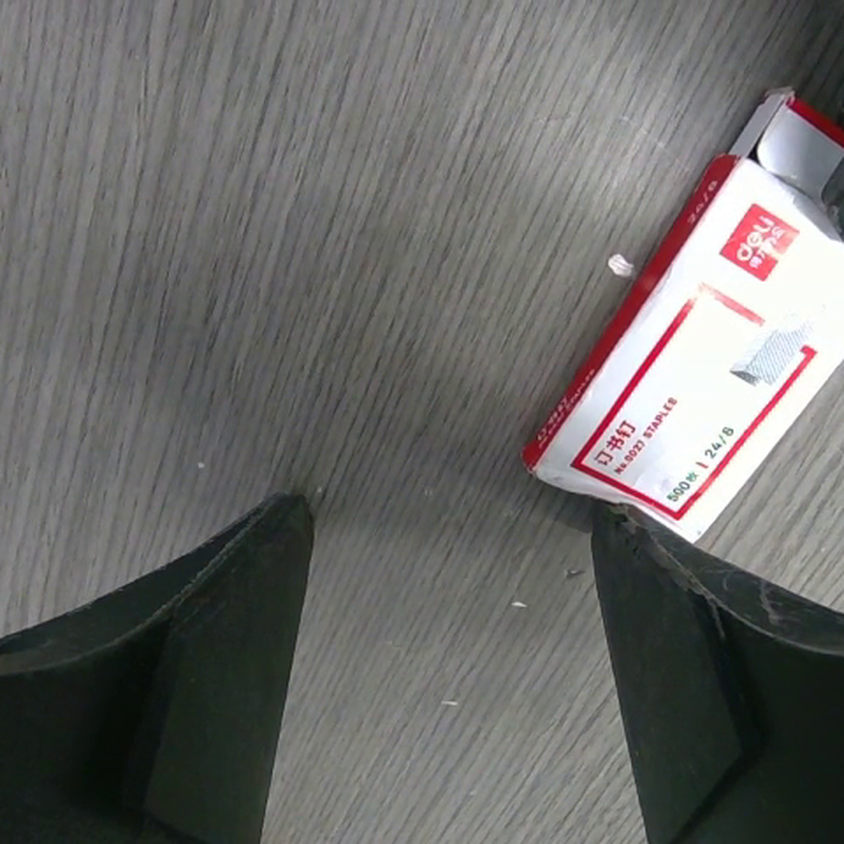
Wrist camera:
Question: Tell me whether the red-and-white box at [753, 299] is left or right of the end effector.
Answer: right

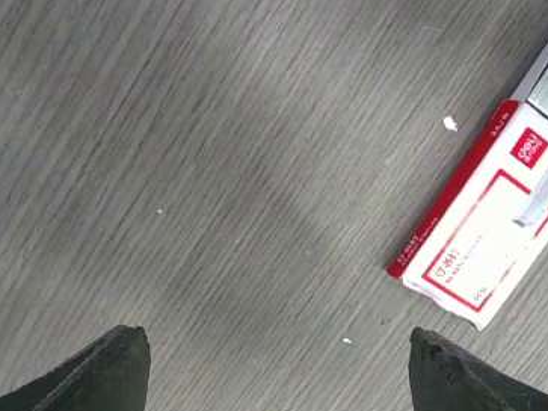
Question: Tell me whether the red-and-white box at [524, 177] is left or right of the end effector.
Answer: right

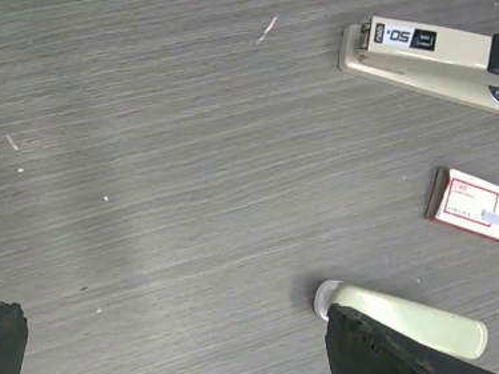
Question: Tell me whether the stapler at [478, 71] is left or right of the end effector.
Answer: right

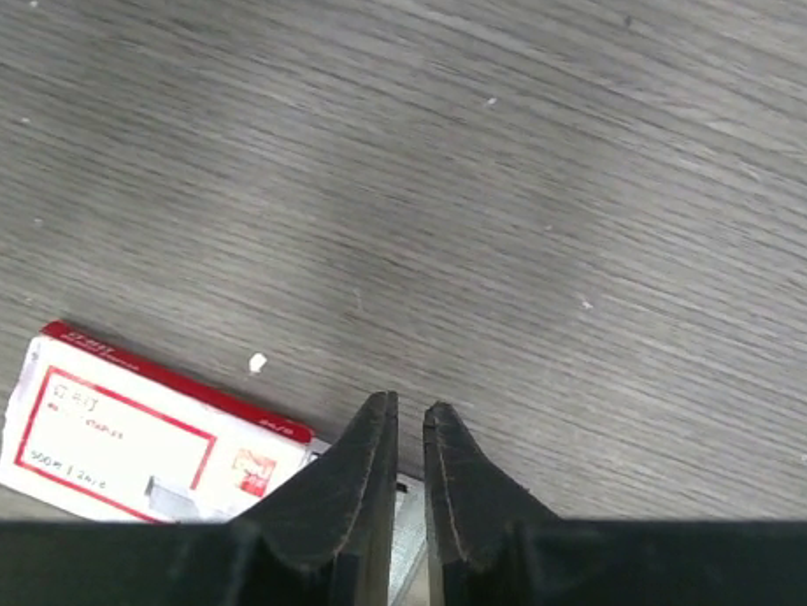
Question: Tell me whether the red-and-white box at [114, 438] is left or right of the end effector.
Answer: left

